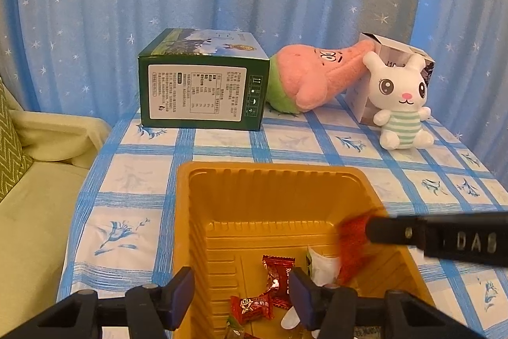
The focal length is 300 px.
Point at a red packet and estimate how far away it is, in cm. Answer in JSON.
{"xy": [245, 309], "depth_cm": 24.6}
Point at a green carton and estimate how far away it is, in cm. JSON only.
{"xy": [198, 79], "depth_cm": 42.6}
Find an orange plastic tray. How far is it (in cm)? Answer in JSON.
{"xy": [238, 213], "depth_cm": 33.6}
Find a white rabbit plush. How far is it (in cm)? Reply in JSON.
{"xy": [396, 89], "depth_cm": 45.1}
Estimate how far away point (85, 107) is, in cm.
96.5
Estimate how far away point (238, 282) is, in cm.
28.5
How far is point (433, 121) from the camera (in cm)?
68.9
